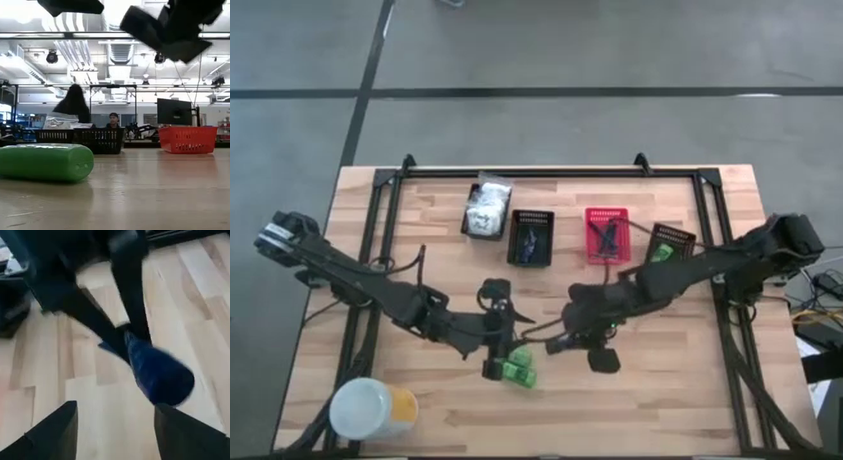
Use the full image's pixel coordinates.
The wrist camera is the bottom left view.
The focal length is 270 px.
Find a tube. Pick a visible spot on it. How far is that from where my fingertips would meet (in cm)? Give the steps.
Where the fingertips would meet: pixel (117, 413), depth: about 11.0 cm
Tube: pixel (160, 376), depth: about 14.1 cm
Forward = object depth - fingertip depth = 14.1 - 11.0 = 3.1 cm
Right of the fingertips: about 2.6 cm
Down from the fingertips: about -1.4 cm
Total distance = sqrt(forward^2 + right^2 + down^2) = sqrt(3.1^2 + 2.6^2 + (-1.4)^2) = 4.3 cm
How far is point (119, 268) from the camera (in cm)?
15.9
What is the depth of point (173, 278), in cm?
45.7
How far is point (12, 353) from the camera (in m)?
0.432
